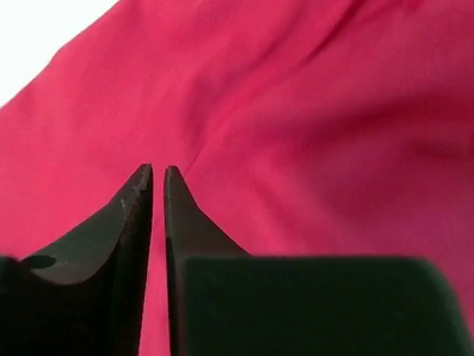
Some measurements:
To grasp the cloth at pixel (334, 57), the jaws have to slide right.
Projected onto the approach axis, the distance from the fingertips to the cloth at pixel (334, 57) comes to 0.042 meters.
